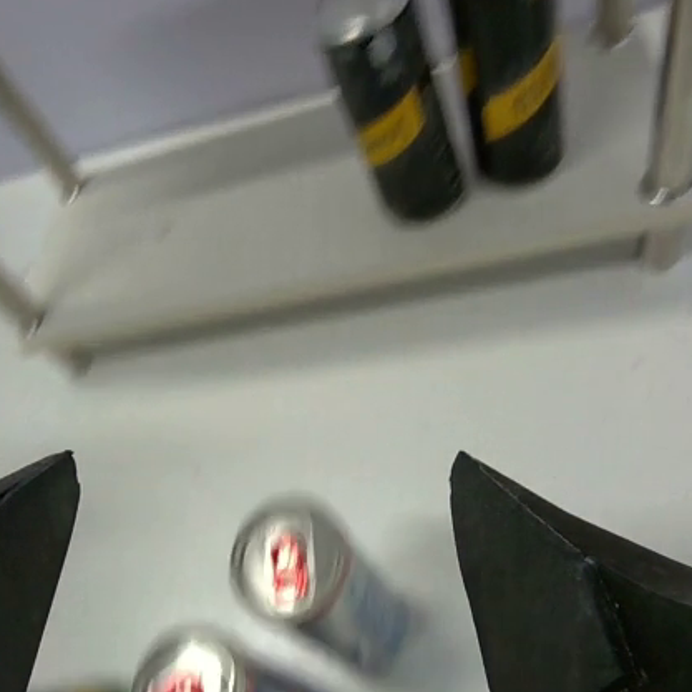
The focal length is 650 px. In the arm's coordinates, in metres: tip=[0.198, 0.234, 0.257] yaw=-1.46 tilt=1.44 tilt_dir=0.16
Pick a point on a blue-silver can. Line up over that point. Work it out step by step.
Blue-silver can: pixel (297, 571)
Going straight down, the gripper lands at: (449, 660)
Gap right in the picture: about -0.037 m
Gap up in the picture: about 0.016 m
Picture right, in the arm's axes = (cos(yaw), sin(yaw)) = (cos(-1.46), sin(-1.46)) = (0.111, -0.994)
Picture up, in the arm's axes = (-sin(yaw), cos(yaw)) = (0.994, 0.111)
Move = gap right * picture right + gap up * picture up = -0.037 * (0.111, -0.994) + 0.016 * (0.994, 0.111) = (0.012, 0.039) m
New position = tip + move = (0.198, 0.234) + (0.012, 0.039) = (0.210, 0.273) m
Length of the move = sqrt(0.012^2 + 0.039^2) = 0.041 m
Lined up already (within 0.02 m)? 0.041 >= 0.02, so no
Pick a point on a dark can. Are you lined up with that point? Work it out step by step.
Dark can: pixel (372, 35)
Going straight down, the gripper lands at: (449, 660)
Gap right in the picture: about 0.029 m (measured parallel to the ground, though from here the point appears left of the landing spot)
Gap up in the picture: about 0.262 m
Picture right, in the arm's axes = (cos(yaw), sin(yaw)) = (cos(-1.46), sin(-1.46)) = (0.111, -0.994)
Picture up, in the arm's axes = (-sin(yaw), cos(yaw)) = (0.994, 0.111)
Move = gap right * picture right + gap up * picture up = 0.029 * (0.111, -0.994) + 0.262 * (0.994, 0.111) = (0.264, 0.000) m
New position = tip + move = (0.198, 0.234) + (0.264, 0.000) = (0.462, 0.234) m
Length of the move = sqrt(0.264^2 + 0.000^2) = 0.264 m
Lined up (within 0.02 m)? 0.264 >= 0.02, so no
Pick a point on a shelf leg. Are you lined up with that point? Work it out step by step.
Shelf leg: pixel (686, 73)
Going straight down, the gripper lands at: (449, 660)
Gap right in the picture: about 0.169 m
Gap up in the picture: about 0.236 m
Picture right, in the arm's axes = (cos(yaw), sin(yaw)) = (cos(-1.46), sin(-1.46)) = (0.111, -0.994)
Picture up, in the arm's axes = (-sin(yaw), cos(yaw)) = (0.994, 0.111)
Move = gap right * picture right + gap up * picture up = 0.169 * (0.111, -0.994) + 0.236 * (0.994, 0.111) = (0.253, -0.142) m
New position = tip + move = (0.198, 0.234) + (0.253, -0.142) = (0.451, 0.092) m
Length of the move = sqrt(0.253^2 + (-0.142)^2) = 0.290 m
Lined up (within 0.02 m)? 0.290 >= 0.02, so no
